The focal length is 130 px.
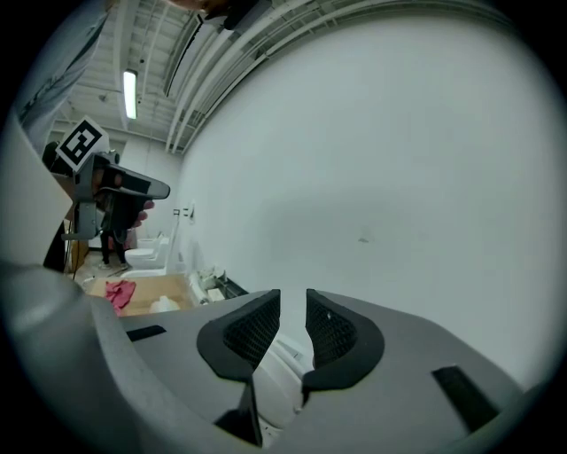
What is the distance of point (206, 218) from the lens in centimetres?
102.7

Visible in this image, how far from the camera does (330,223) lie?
39.1 cm

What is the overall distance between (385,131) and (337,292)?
19.58 inches

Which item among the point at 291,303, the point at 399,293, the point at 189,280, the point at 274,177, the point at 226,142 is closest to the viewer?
the point at 399,293

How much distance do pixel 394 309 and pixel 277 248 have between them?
423 millimetres

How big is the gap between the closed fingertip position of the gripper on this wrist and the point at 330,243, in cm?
30.9

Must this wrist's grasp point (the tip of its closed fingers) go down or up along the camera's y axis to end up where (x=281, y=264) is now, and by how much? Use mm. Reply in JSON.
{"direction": "down", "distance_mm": 96}

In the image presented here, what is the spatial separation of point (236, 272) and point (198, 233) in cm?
79.7

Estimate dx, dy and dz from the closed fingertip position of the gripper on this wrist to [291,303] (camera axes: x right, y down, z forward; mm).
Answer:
(18, 235, 343)

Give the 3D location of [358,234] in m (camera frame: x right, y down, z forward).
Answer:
(0.188, 0.025, 0.339)

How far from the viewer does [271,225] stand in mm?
542

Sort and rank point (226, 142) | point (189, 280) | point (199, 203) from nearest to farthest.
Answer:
point (189, 280) < point (226, 142) < point (199, 203)

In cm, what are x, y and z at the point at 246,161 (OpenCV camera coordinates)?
(-24.4, -36.7, 71.1)

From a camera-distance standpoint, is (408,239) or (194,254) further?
(194,254)

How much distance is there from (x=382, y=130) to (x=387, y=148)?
0.07 metres

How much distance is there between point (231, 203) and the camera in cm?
77.0

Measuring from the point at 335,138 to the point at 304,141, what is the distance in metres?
0.13

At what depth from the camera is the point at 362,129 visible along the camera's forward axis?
33.7cm

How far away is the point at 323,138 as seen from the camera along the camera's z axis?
0.42 meters

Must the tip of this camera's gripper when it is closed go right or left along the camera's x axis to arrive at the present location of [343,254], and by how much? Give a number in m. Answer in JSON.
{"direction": "right", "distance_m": 0.161}

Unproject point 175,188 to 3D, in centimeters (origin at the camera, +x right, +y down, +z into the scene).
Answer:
(-255.5, -83.3, 243.6)

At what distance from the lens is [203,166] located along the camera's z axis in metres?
1.27

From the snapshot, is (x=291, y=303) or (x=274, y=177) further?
(x=274, y=177)

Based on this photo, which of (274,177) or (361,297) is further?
(274,177)

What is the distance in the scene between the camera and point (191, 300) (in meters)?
0.52

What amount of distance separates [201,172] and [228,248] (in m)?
1.08

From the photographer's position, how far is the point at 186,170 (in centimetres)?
190.9
